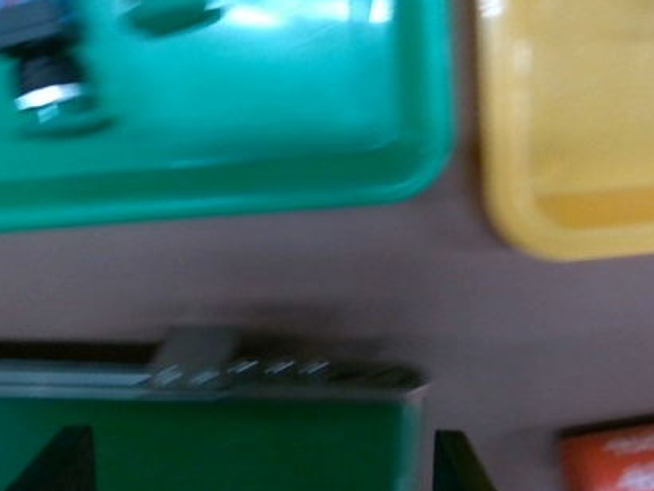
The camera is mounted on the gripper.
To line up with the matching green plastic tray @ <307, 100>, should the gripper head left or head right?
Answer: right
which direction does the shallow yellow plastic tray @ <638, 137> need to be dragged to reach the matching green plastic tray @ <307, 100>, right or left?
Answer: left
